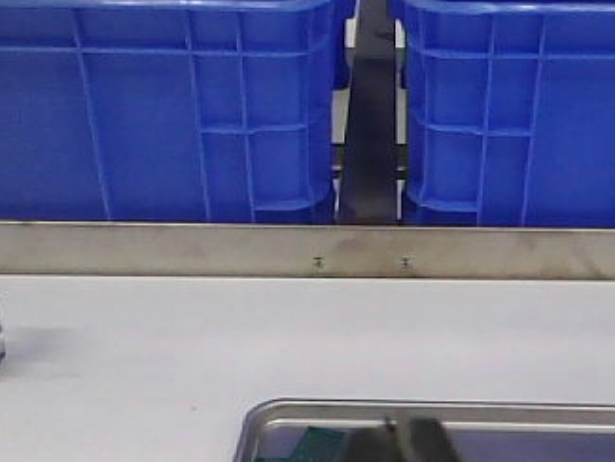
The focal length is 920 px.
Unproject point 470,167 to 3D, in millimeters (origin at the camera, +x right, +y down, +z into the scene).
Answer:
(96, -37, 538)

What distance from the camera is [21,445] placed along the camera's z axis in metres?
0.43

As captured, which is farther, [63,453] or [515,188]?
[515,188]

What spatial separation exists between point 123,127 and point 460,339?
0.753 ft

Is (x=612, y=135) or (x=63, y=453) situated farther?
(x=612, y=135)

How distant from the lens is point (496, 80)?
0.51 meters

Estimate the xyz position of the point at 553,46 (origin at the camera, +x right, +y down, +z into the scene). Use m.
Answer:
(0.136, -0.102, 0.503)

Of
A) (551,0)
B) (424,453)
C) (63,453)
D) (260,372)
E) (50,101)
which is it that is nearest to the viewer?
(424,453)

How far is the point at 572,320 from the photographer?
0.52 metres

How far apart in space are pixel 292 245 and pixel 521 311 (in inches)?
5.58

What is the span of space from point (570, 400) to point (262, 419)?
15.4 centimetres

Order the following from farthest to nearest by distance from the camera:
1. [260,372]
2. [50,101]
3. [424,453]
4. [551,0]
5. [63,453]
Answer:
[551,0]
[50,101]
[260,372]
[63,453]
[424,453]

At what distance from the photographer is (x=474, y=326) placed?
0.52 metres

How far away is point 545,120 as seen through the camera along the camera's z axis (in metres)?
0.52

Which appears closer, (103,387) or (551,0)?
(103,387)

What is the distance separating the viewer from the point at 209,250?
0.57 metres

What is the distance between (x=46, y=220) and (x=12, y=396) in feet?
0.48

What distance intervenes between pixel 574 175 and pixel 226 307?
0.717 feet

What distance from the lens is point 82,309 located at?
54.8 centimetres

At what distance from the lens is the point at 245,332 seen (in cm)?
52.0

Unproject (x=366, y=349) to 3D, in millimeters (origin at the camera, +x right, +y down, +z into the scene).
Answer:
(32, 64, 502)

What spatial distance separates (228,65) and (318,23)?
0.06 metres

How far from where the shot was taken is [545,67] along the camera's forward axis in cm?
50.8
